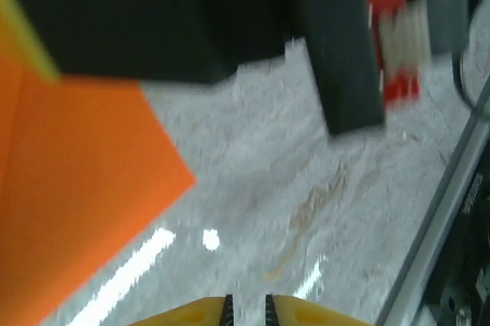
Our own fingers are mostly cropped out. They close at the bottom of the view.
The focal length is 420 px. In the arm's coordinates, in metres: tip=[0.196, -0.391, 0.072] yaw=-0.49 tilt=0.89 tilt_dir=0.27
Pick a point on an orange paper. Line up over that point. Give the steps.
Orange paper: at (26, 180)
Going straight down, the gripper lands at: (127, 283)
Offset right in the image ≈ -0.033 m
Offset up in the image ≈ 0.032 m
Image right, in the arm's axes = (cos(yaw), sin(yaw)) = (cos(-0.49), sin(-0.49)) = (0.882, -0.471)
Image up, in the arm's axes = (-sin(yaw), cos(yaw)) = (0.471, 0.882)
Move = offset right · image right + offset up · image up = -0.033 · (0.882, -0.471) + 0.032 · (0.471, 0.882) = (-0.014, 0.044) m
Goal = tip + move = (0.196, -0.391) + (-0.014, 0.044) = (0.182, -0.347) m
Length of the move = √((-0.014)² + 0.044²) = 0.046 m
Lined up before the move (within 0.02 m)? 0.046 ≥ 0.02, so no
